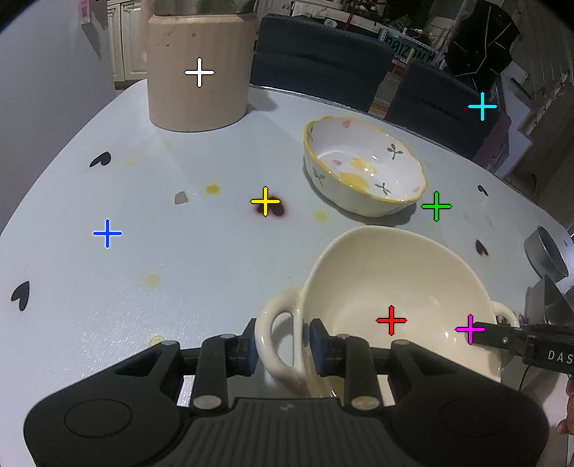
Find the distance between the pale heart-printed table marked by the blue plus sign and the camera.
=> 20.3 cm.
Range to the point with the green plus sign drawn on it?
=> 32.9 cm.
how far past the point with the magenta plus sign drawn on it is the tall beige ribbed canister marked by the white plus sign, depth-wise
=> 4.4 cm.
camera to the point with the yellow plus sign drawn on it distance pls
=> 26.0 cm.
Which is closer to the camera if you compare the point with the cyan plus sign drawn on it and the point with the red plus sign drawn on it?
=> The point with the red plus sign drawn on it.
